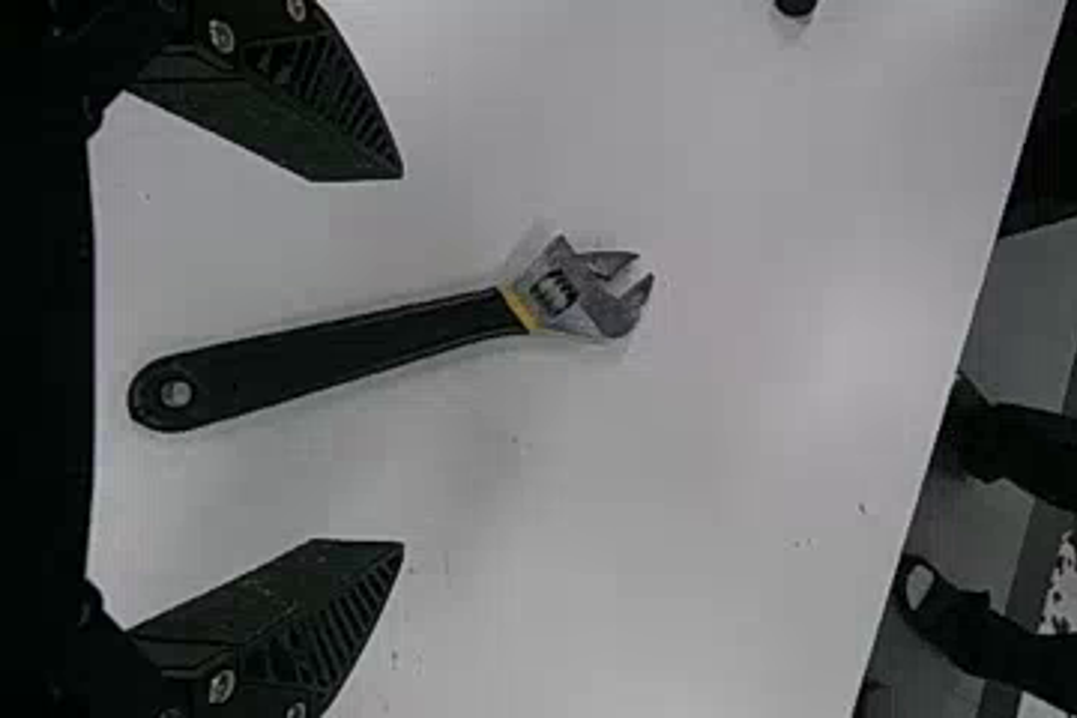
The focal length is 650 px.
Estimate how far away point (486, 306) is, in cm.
25.7
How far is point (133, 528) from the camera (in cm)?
20.8
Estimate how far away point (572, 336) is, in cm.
27.9
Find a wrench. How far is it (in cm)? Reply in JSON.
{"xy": [207, 384], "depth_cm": 21.3}
